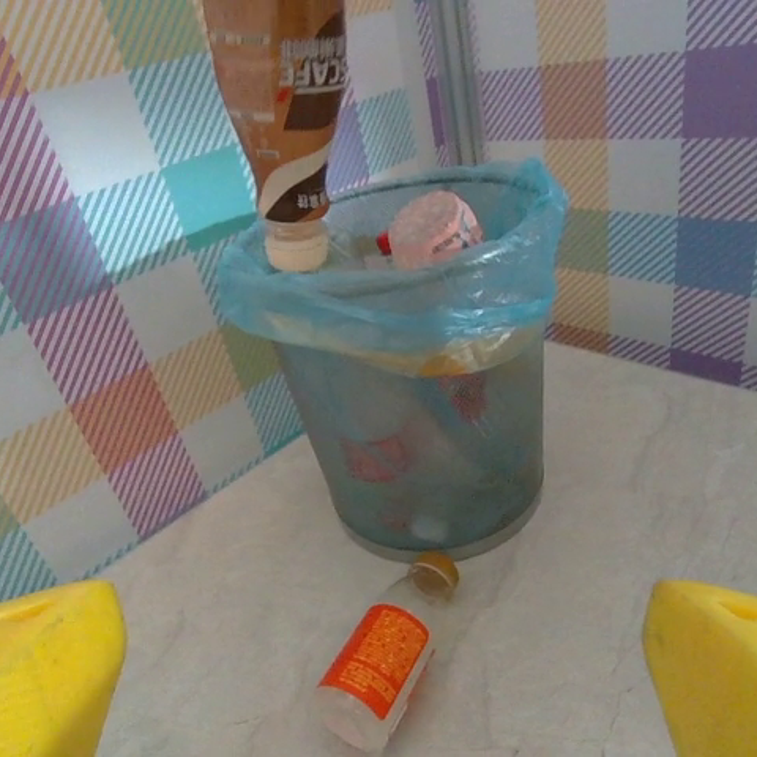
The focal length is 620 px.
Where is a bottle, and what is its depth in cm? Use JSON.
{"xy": [361, 697], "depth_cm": 39.1}
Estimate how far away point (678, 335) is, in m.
0.790
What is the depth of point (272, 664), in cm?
49.7
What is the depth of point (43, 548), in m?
0.613
